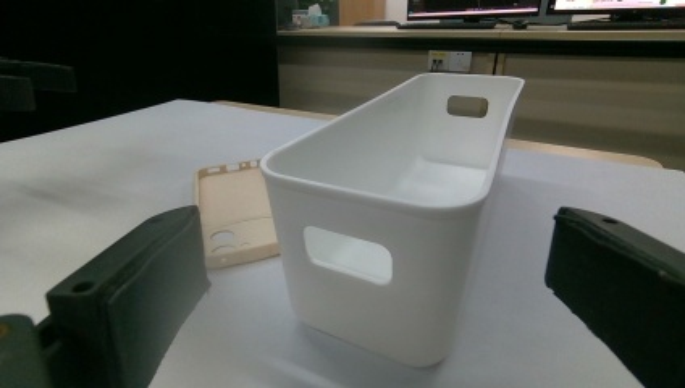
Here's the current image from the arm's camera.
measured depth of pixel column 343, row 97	1.7 m
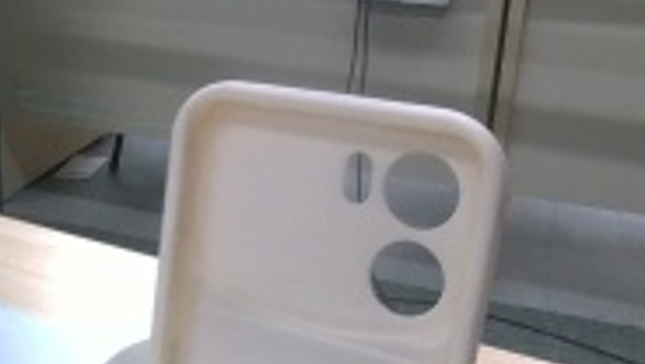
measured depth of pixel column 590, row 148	1.4 m
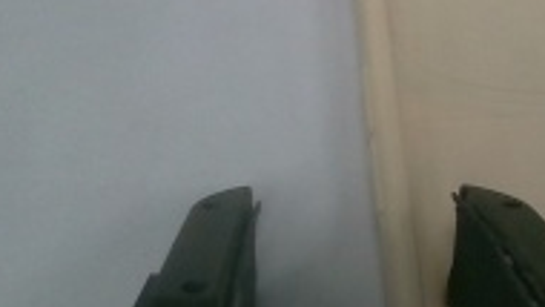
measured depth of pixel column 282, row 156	0.1 m
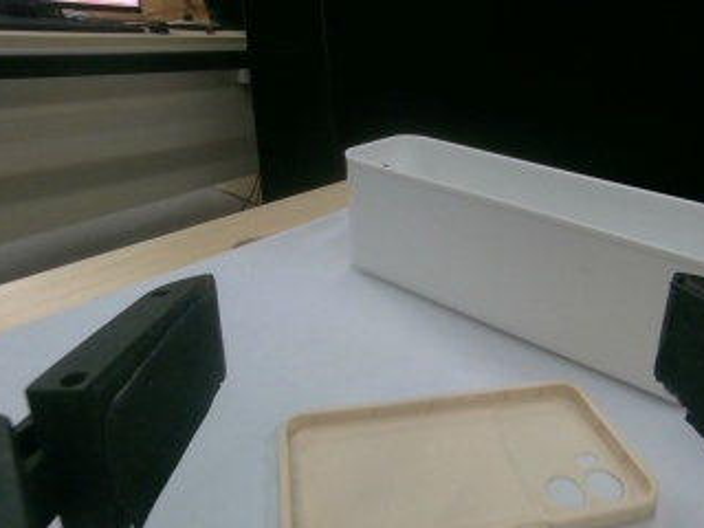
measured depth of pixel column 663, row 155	0.8 m
